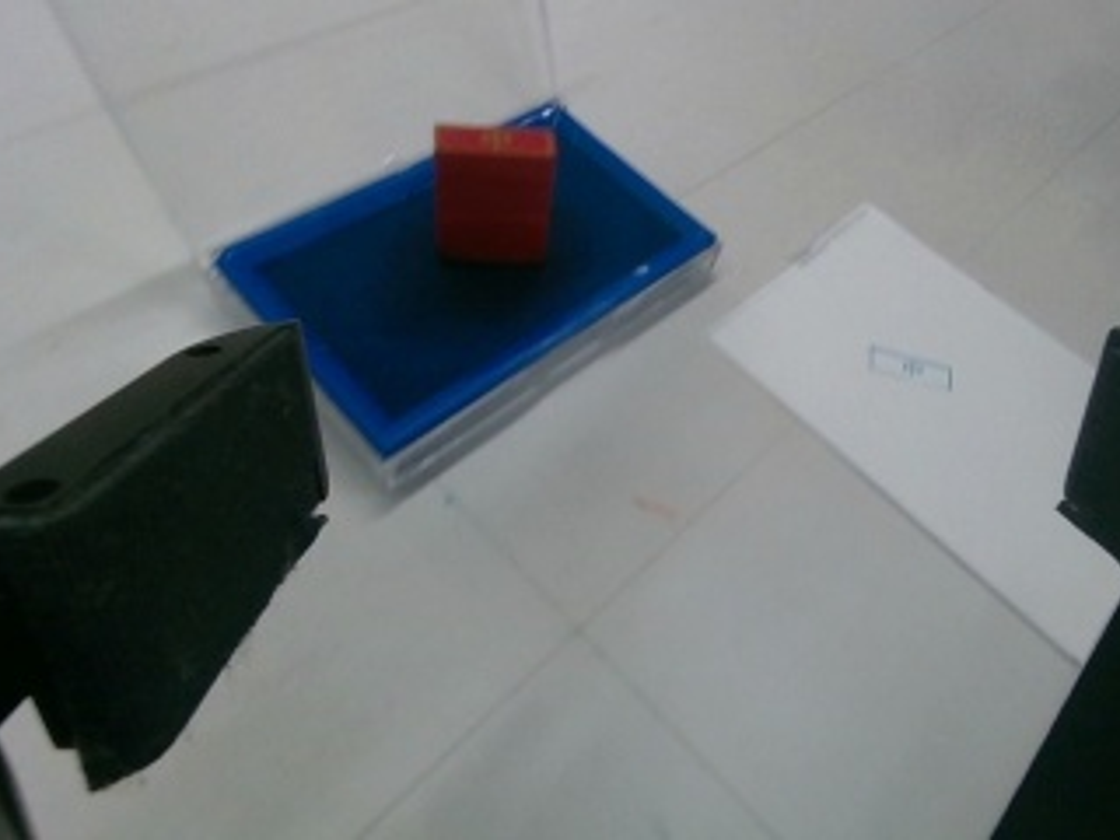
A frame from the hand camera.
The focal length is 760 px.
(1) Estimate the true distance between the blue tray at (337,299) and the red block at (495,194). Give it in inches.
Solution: 2.1 inches
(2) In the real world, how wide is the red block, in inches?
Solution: 1.2 inches
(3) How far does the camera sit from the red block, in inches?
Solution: 8.3 inches
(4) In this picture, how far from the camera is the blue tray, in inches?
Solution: 8.5 inches
